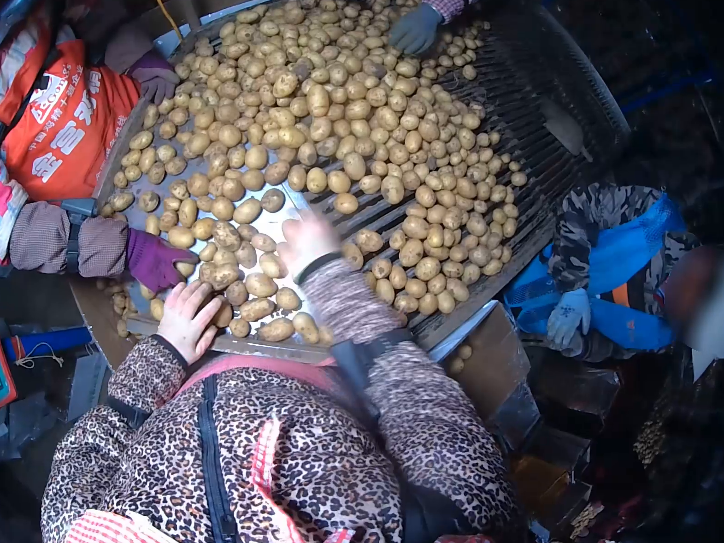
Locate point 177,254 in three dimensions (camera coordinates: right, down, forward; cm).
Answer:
(-31.8, -2.9, 41.5)

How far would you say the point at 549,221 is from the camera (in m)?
0.711

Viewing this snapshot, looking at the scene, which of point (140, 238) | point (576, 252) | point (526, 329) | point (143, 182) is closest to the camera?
point (140, 238)

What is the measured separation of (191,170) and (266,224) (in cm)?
20.9

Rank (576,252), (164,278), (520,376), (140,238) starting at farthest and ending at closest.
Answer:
(520,376)
(576,252)
(164,278)
(140,238)

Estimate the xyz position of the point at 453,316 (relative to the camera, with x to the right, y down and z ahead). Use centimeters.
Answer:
(19.3, 9.3, 56.8)

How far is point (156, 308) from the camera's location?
420mm

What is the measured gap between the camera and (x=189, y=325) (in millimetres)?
378

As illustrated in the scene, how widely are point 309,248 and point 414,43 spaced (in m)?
0.555

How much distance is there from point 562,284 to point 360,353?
50.9cm

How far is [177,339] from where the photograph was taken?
36.7 cm

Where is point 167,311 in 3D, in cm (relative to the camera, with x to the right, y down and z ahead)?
(-31.3, 6.5, 37.7)

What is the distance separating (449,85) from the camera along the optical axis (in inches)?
25.61

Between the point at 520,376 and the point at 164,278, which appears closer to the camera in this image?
the point at 164,278

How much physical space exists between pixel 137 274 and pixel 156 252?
5.5 cm

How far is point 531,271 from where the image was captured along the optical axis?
69.6 cm

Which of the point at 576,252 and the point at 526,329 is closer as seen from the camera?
the point at 576,252

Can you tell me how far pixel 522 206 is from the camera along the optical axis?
27.37 inches

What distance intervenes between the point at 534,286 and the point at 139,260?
3.034ft

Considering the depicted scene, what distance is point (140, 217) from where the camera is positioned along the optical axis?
451 mm

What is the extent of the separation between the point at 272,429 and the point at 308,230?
1.005ft

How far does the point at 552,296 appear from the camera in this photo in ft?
2.149

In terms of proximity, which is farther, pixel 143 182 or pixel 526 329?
pixel 526 329
